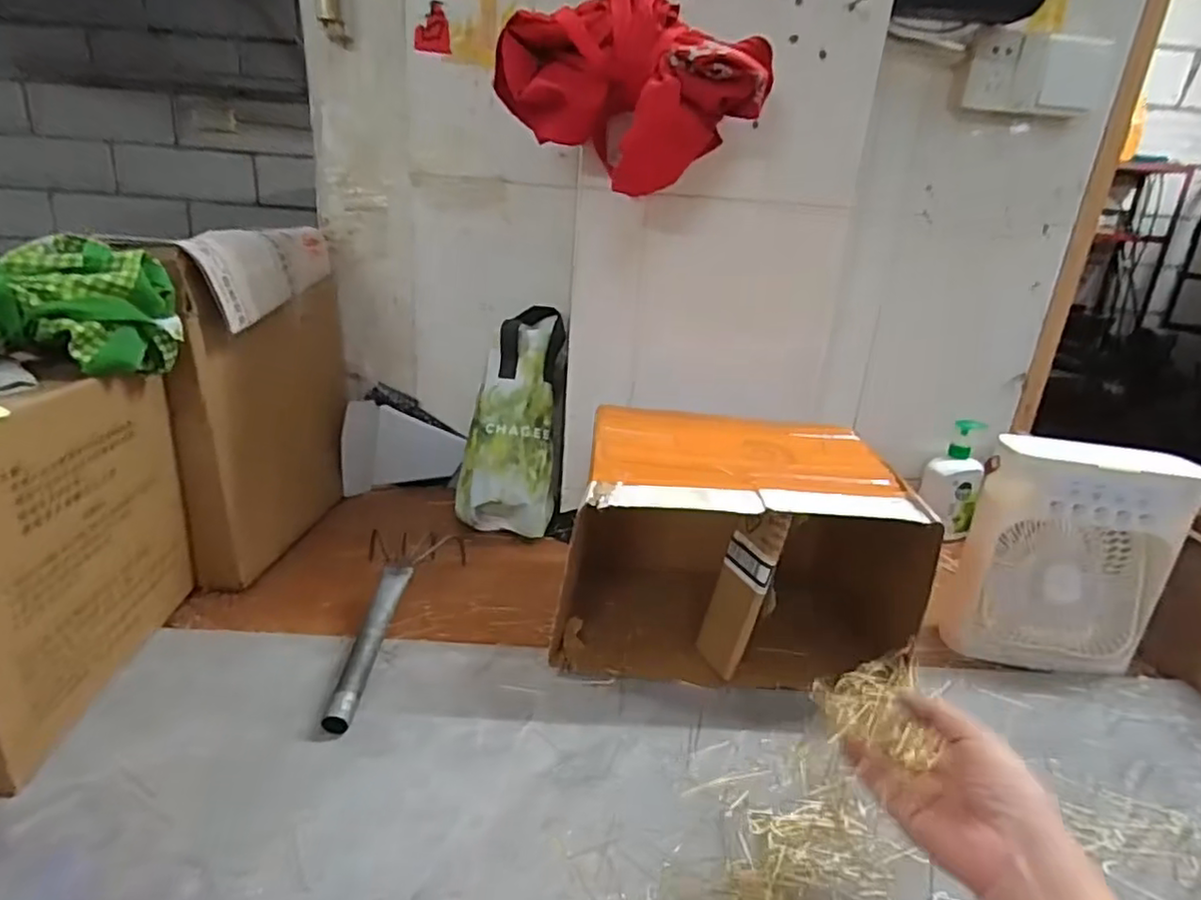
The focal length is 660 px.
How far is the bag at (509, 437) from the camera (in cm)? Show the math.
Edge pixels: (536, 305), (501, 532)
Physical span: about 32.3 cm
Span in the image = sqrt((536 - 501)^2 + (532 - 305)^2) = 230 px
Depth = focal length * physical span / span in the image = 660 * 32.3 / 230 = 92.7 cm
